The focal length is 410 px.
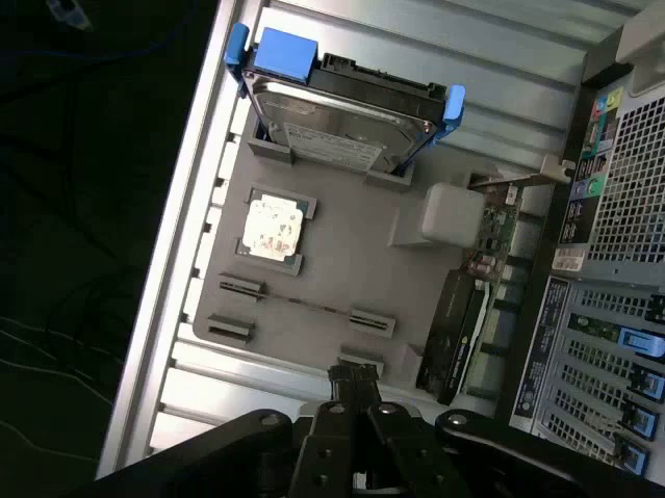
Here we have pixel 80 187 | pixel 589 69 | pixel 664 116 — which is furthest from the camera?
pixel 80 187

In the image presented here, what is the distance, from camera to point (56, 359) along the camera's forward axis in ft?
3.796

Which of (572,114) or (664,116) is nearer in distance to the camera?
(664,116)

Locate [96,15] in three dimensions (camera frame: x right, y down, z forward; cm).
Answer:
(-67.6, -67.1, 116.7)

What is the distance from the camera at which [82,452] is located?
45.87 inches

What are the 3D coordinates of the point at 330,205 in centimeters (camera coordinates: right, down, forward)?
(-0.2, -3.7, 35.2)

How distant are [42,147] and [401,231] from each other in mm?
1240

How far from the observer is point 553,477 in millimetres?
81

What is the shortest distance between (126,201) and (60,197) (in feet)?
0.625

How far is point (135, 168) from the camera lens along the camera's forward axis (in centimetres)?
115.2

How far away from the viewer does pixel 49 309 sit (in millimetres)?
1154

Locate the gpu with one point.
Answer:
(456, 342)

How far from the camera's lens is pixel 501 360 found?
0.346 m

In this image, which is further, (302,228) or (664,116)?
(302,228)

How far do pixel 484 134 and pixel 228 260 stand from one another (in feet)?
0.795

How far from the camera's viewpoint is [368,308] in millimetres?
354

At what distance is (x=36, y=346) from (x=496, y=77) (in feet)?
4.414

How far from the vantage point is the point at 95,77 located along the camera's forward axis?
1160 millimetres
